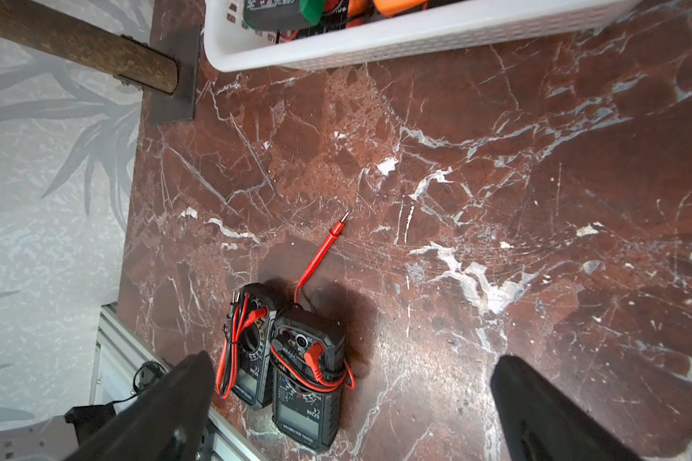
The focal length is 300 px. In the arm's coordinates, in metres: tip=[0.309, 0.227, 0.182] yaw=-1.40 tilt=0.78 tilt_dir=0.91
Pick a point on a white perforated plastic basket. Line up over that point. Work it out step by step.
White perforated plastic basket: at (583, 0)
Spot straight below the gripper: (471, 281)
Gap right in the image ~ 0.069 m
Gap up in the image ~ 0.130 m
Image right, in the arm's axes = (cos(yaw), sin(yaw)) = (cos(-1.40), sin(-1.40)) = (0.170, -0.985)
Image up, in the arm's axes = (-sin(yaw), cos(yaw)) = (0.985, 0.170)
Move = gap right * image right + gap up * image up = 0.069 * (0.170, -0.985) + 0.130 * (0.985, 0.170) = (0.140, -0.046) m
Goal = tip + move = (0.309, 0.227) + (0.140, -0.046) = (0.449, 0.181) m
Length of the move = sqrt(0.140**2 + (-0.046)**2) = 0.147 m
Lined up before moving (within 0.02 m)? 0.147 >= 0.02, so no
